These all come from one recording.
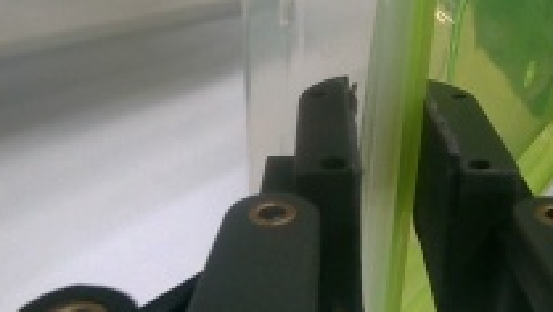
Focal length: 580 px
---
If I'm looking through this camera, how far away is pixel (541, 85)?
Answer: 199 millimeters
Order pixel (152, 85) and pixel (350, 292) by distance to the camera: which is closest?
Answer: Pixel (350, 292)
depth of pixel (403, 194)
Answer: 102 millimeters
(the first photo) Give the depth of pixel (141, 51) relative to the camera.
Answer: 341 millimeters
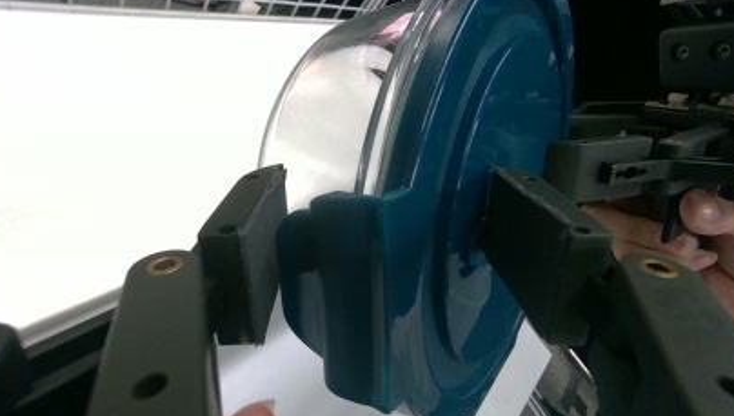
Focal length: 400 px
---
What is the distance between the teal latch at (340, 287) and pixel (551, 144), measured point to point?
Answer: 116 millimeters
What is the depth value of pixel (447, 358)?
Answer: 129 millimeters
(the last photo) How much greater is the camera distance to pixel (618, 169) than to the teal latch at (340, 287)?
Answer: 64 millimeters
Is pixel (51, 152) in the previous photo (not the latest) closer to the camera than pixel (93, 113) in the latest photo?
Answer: Yes
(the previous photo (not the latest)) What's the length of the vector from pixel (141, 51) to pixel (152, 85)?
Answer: 24 millimeters
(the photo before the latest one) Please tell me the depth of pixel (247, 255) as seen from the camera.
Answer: 69 millimeters
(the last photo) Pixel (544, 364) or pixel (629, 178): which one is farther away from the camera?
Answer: Pixel (544, 364)
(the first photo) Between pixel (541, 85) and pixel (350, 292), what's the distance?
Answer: 147 millimeters
